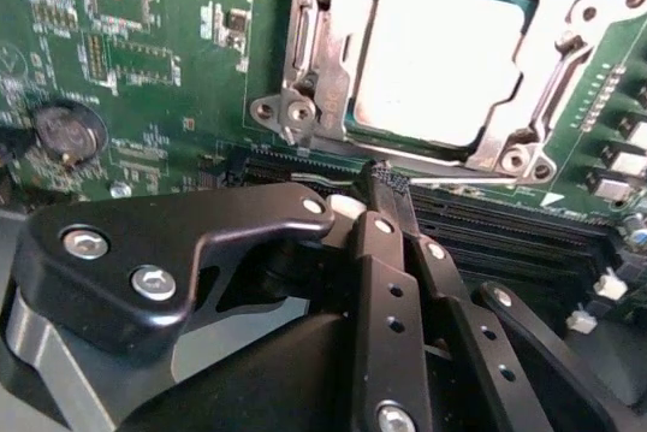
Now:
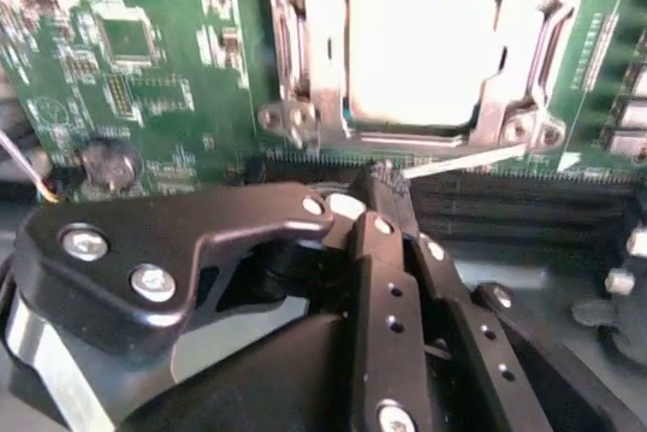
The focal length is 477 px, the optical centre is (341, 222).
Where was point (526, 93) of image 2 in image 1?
[530, 124]
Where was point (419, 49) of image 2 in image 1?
[438, 63]
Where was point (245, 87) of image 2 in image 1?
[243, 71]
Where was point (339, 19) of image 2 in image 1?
[363, 17]
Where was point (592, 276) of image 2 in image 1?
[552, 314]
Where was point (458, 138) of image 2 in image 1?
[456, 159]
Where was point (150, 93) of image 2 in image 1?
[133, 59]
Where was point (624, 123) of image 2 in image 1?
[615, 167]
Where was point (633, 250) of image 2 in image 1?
[600, 292]
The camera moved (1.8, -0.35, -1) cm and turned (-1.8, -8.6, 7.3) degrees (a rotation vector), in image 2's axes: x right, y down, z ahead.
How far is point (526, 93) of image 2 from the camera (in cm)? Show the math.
Match in image 1: (530, 124)
Lens distortion: small
Corrected for the turn = (530, 124) rotated by (1.8, 8.6, -7.3) degrees = (604, 70)
Parallax in x = 604 − 526 = 78 px
Pixels from centre = 604 − 341 = 263 px
Depth = (focal length × move right − pixels from centre × move ahead) ÷ parallax = (477 × 1.8 − 263 × (-1)) ÷ 78 = (858.6 − (-263)) ÷ 78 = 1121.6 ÷ 78 = 14.4 cm
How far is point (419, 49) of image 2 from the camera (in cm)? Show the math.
Match in image 1: (438, 63)
Lens distortion: small
Corrected for the turn = (438, 63) rotated by (1.8, 8.6, -7.3) degrees = (493, 23)
Parallax in x = 493 − 419 = 74 px
Pixels from centre = 493 − 341 = 152 px
Depth = (focal length × move right − pixels from centre × move ahead) ÷ parallax = (477 × 1.8 − 152 × (-1)) ÷ 74 = (858.6 − (-152)) ÷ 74 = 1010.6 ÷ 74 = 13.7 cm
